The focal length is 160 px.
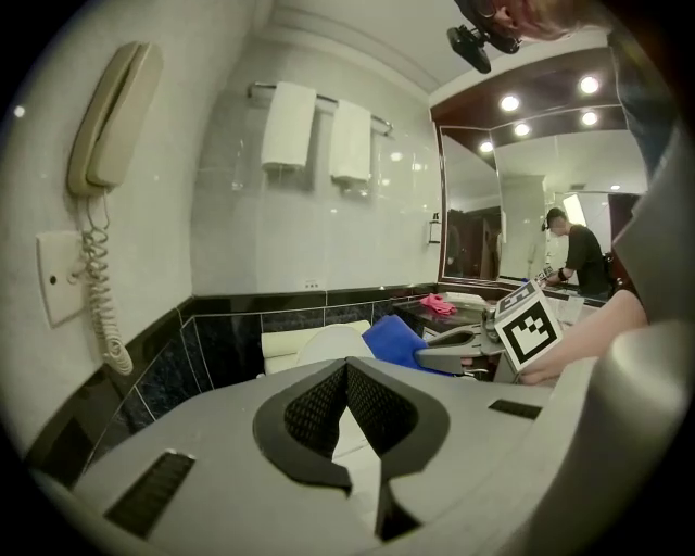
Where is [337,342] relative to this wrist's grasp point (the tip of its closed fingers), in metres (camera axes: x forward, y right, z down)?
(0.333, -0.030, 0.136)

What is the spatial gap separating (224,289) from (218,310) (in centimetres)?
7.2

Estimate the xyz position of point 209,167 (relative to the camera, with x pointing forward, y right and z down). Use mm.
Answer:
(372, -425, -339)

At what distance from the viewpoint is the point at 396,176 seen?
0.686 m

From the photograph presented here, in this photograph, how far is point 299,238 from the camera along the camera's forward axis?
539mm

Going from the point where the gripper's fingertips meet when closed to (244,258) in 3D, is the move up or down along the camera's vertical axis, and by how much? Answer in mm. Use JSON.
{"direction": "up", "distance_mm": 106}

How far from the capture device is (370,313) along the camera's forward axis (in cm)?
71.8

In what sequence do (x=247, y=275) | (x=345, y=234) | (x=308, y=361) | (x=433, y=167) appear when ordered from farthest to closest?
1. (x=433, y=167)
2. (x=345, y=234)
3. (x=247, y=275)
4. (x=308, y=361)

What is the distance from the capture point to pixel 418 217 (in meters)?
0.778

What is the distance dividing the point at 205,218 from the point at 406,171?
86.6 centimetres

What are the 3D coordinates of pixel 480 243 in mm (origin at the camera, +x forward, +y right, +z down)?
(823, 821, -192)

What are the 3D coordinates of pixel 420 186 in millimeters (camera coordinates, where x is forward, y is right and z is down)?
(763, 401, -473)

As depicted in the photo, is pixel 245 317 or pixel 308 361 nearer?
pixel 308 361

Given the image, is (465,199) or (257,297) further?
(465,199)

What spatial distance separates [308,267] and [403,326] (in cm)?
40.5

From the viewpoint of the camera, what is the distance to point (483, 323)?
19.2 centimetres

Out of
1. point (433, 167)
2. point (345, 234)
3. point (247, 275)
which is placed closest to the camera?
point (247, 275)

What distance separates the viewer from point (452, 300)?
729 mm

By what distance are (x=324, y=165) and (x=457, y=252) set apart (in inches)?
34.05

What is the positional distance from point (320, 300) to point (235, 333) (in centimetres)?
32.5

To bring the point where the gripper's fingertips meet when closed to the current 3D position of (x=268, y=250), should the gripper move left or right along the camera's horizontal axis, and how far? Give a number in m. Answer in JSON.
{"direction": "left", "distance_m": 0.253}

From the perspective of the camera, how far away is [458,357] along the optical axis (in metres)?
0.171

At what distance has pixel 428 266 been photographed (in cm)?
85.9

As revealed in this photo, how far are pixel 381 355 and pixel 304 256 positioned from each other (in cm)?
41.8

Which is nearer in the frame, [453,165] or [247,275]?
[247,275]

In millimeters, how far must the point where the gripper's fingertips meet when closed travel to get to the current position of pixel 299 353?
335

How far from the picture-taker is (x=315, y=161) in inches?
20.46
